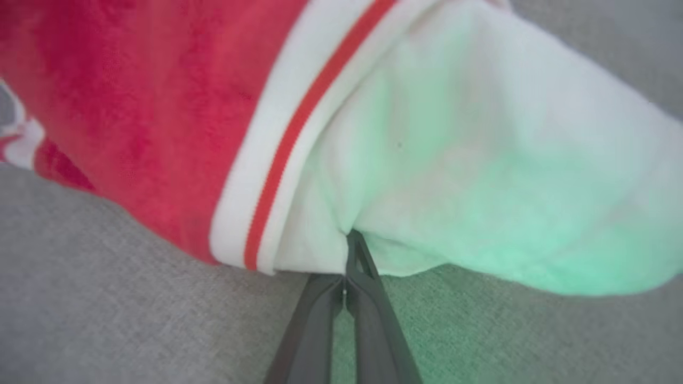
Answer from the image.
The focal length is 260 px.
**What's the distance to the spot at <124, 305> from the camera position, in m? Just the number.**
0.098

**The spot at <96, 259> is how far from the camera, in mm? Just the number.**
98

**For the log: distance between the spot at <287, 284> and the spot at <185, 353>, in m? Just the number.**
0.046

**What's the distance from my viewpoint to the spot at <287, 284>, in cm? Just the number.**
10.5

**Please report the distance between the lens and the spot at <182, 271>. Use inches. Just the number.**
4.0

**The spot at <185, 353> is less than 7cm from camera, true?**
No

